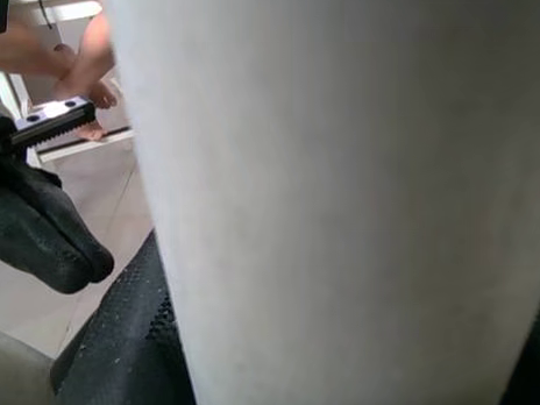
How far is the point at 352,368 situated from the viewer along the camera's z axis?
60mm

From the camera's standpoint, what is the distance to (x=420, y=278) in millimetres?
53

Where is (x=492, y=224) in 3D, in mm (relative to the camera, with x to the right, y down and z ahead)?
(24, 2, 50)

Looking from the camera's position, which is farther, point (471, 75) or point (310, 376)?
point (310, 376)

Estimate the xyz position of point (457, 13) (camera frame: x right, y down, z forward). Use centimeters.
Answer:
(1.6, -1.6, 3.9)

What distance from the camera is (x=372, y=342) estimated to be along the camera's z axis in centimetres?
5.8

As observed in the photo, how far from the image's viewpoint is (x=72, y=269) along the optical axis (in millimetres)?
175

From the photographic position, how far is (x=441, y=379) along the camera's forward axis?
62mm

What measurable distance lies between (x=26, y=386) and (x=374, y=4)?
0.365 m

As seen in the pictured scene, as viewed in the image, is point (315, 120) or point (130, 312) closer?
point (315, 120)

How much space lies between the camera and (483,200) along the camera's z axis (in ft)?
0.158

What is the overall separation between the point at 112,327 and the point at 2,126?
163 mm

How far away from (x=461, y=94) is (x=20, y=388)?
1.192 ft

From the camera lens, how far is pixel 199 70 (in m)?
0.044

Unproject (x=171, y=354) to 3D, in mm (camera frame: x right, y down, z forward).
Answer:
(-13, 20, 65)

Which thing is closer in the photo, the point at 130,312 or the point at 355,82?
the point at 355,82

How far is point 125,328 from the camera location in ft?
0.212

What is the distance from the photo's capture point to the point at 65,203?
0.673ft

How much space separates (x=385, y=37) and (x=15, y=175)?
0.190 m
